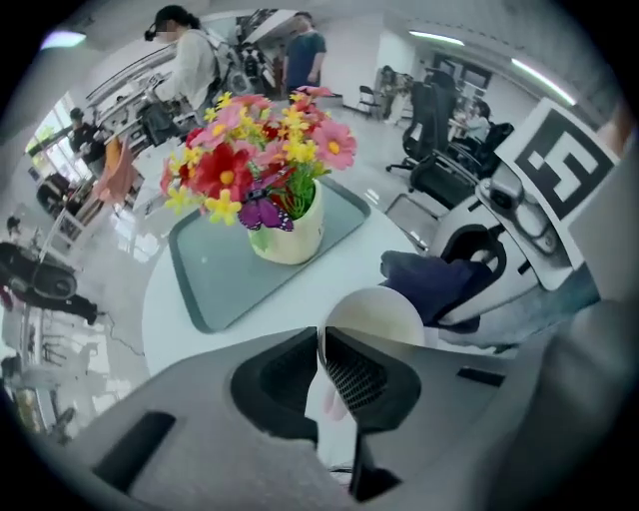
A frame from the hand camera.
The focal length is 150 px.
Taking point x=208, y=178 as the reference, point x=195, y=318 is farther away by 9.7 cm.
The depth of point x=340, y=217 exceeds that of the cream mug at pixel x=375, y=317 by 13.7 cm.
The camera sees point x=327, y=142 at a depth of 7.7 cm.
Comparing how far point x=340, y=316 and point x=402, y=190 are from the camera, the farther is point x=402, y=190.
